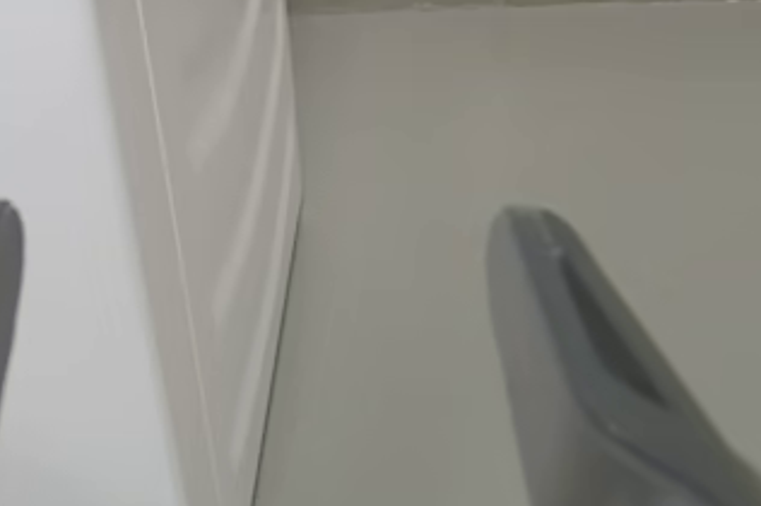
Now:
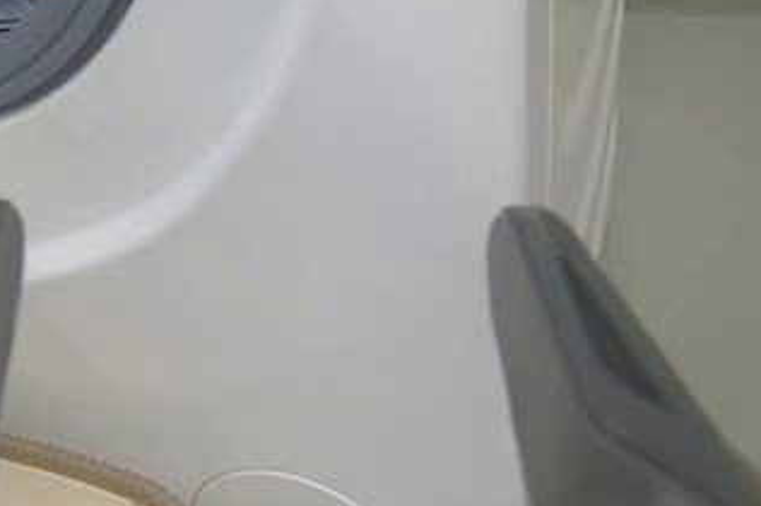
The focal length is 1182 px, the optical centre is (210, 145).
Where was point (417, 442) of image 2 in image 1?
[80, 464]
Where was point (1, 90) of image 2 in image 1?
out of view
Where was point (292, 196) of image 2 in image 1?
out of view
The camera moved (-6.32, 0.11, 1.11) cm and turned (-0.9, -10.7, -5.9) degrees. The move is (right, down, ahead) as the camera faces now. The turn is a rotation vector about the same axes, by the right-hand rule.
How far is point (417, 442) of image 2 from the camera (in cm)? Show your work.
Same point in image 1: (80, 464)
Lens distortion: small
Corrected for the turn = (80, 464) rotated by (0.9, 10.7, 5.9) degrees = (270, 439)
Disparity in x = 270 − 417 = -147 px
Pixels from centre = 270 − 210 = 60 px
Depth = (focal length × move right − pixels from centre × move ahead) ÷ disparity = (1182 × (-6.32) − 60 × 1.11) ÷ (-147) = (-7470.24 − 66.6) ÷ (-147) = -7536.84 ÷ (-147) = 51.3 cm
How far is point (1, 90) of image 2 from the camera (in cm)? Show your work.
Same point in image 1: out of view, so can't triangulate
Depth by eye ≈ 51.7 cm
